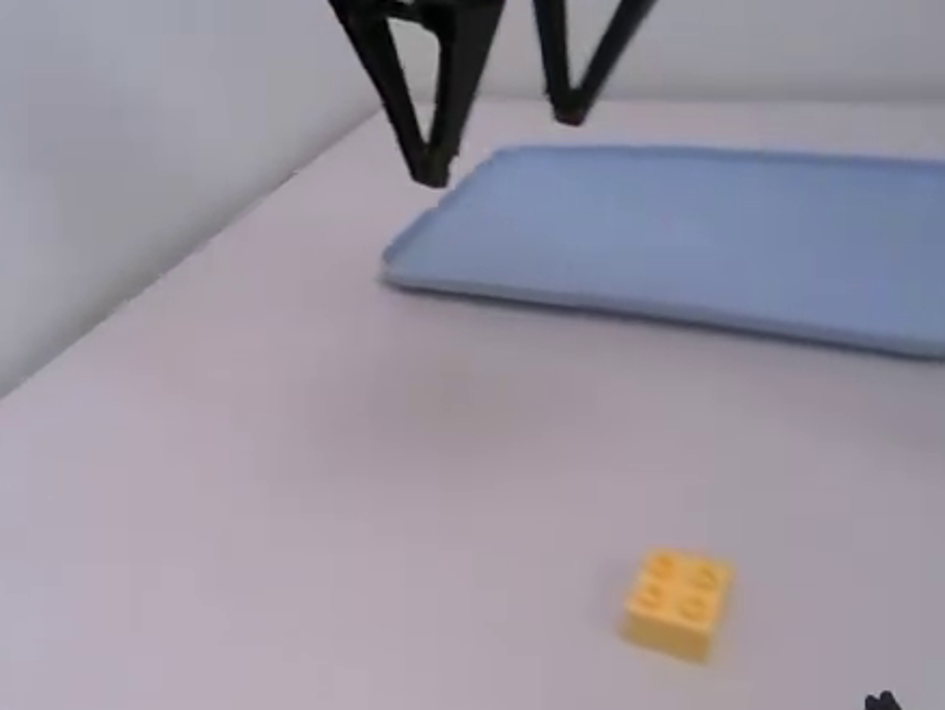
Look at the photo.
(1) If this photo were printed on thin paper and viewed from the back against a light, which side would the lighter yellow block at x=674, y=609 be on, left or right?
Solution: left
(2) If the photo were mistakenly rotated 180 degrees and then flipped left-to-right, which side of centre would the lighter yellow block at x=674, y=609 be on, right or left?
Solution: right
